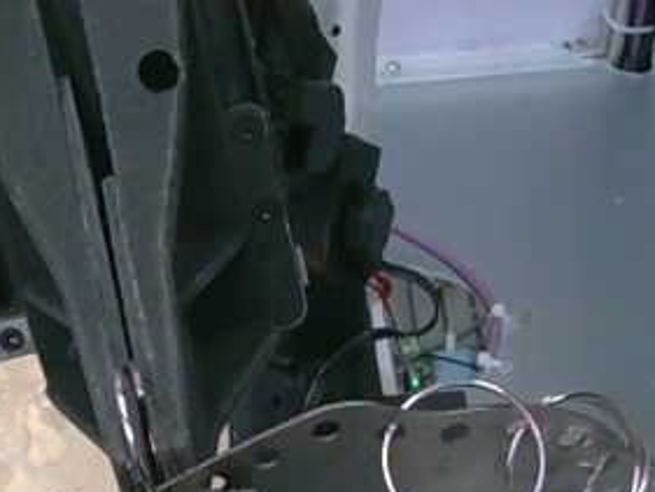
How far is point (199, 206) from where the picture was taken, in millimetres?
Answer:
It's roughly 207 mm from the lens.
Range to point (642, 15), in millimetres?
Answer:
Close to 751 mm.
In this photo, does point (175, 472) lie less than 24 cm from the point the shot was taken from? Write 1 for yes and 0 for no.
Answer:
1
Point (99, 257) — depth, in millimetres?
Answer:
174 mm or so.
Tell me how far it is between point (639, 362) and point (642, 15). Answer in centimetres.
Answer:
Close to 30.5 cm.
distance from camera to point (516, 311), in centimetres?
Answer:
58.2 cm.
